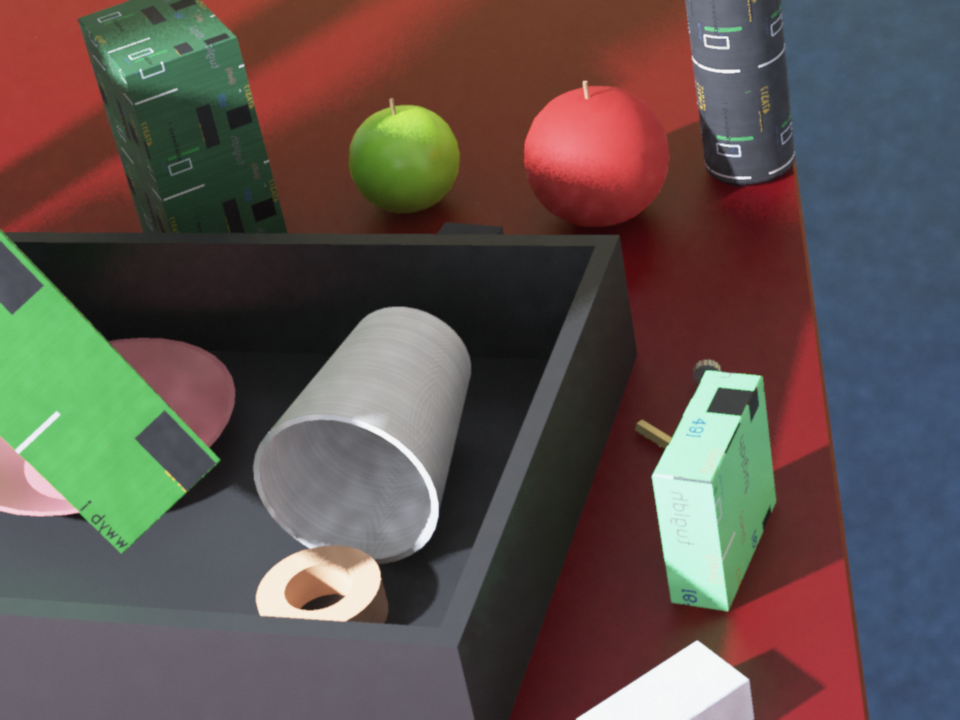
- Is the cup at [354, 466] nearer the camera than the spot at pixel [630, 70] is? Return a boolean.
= True
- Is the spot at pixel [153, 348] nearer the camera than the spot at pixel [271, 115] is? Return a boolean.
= True
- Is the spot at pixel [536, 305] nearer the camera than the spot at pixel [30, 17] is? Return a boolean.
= True
